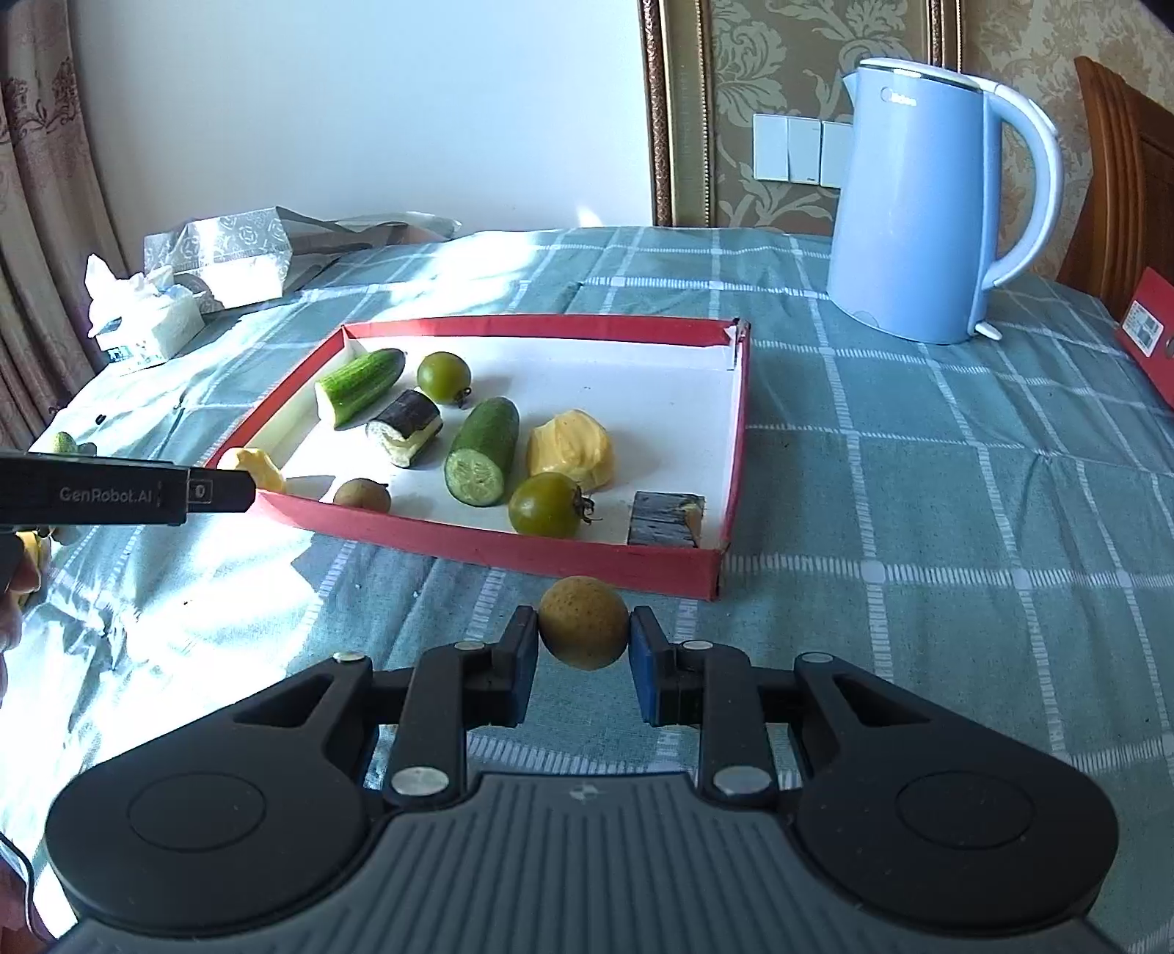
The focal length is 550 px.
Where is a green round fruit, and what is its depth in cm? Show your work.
Position in the image: (548, 505)
Endpoints: (510, 499), (593, 508)
Size in the image = sqrt((593 - 510)^2 + (508 - 499)^2) = 83 px
Physical size ≈ 3.9 cm
Distance from the camera = focal length * physical size / size in the image = 550 * 3.9 / 83 = 25.8 cm
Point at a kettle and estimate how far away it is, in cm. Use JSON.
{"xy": [915, 266], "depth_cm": 35.3}
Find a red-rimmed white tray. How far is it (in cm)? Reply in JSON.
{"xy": [662, 382], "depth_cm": 34.8}
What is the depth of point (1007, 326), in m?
0.398
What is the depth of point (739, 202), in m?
0.620
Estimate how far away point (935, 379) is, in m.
0.342
